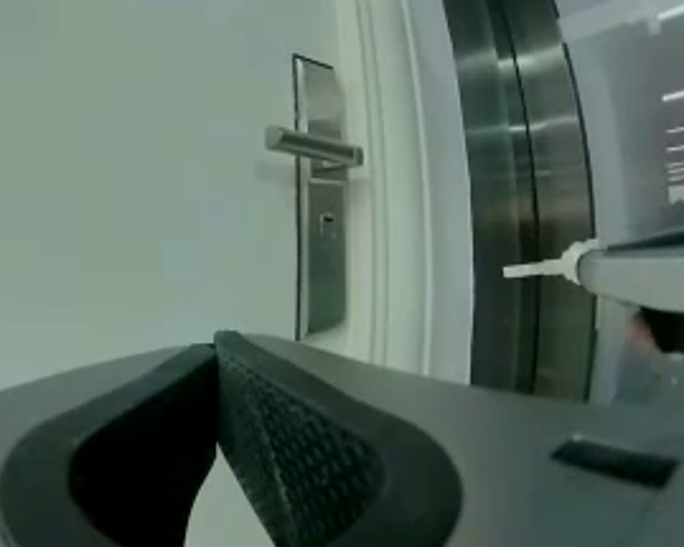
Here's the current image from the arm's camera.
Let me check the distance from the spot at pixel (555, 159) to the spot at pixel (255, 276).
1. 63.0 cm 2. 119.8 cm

1

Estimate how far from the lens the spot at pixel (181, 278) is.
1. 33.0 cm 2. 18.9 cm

1

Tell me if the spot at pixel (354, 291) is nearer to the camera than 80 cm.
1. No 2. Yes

2

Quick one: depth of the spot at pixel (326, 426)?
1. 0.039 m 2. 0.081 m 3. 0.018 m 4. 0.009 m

2

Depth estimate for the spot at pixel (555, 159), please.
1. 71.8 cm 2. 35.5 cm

1

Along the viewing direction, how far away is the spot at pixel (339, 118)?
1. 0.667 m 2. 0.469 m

2

